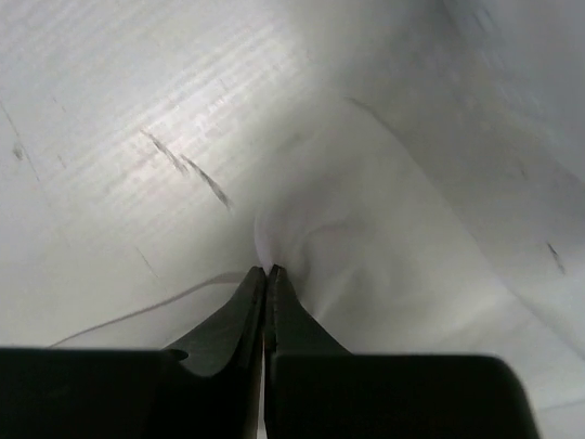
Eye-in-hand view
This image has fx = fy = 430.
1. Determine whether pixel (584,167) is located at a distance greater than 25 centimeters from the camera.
No
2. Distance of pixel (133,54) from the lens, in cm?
14.3 centimeters
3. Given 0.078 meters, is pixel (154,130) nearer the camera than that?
No
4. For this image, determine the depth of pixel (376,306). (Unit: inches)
6.5 inches
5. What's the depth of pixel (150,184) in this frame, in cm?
15.2 centimeters
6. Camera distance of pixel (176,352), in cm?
7.5 centimeters
